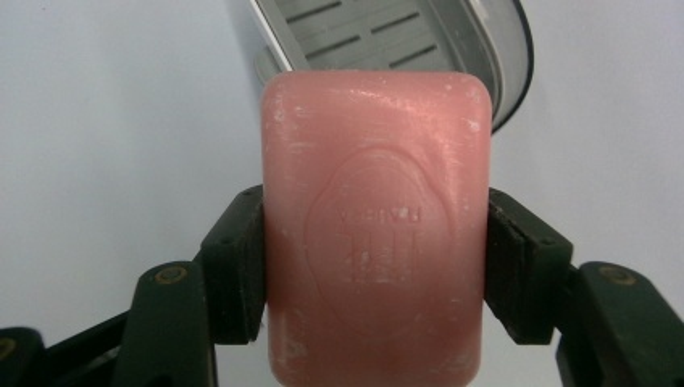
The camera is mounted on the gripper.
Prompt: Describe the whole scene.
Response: A black two-fingered gripper is holding a pink bar with rounded corners and a faint stamped design, which looks like soap. Behind it, partly hidden, is a grey slotted tray with a clear rim. Everything is seen against a plain pale surface.

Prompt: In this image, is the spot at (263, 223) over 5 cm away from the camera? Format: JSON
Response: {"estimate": true}

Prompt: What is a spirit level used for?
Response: It is used to check whether a surface is level or upright.

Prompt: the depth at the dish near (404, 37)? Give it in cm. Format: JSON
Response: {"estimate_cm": 17.8}

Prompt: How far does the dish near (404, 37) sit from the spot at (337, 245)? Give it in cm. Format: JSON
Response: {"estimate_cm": 14.0}

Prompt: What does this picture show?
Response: It shows a robot gripper holding a pink bar that looks like soap, with a grey slotted dish behind it on a pale surface.

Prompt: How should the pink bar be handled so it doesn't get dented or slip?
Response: Grip its sides gently but firmly.

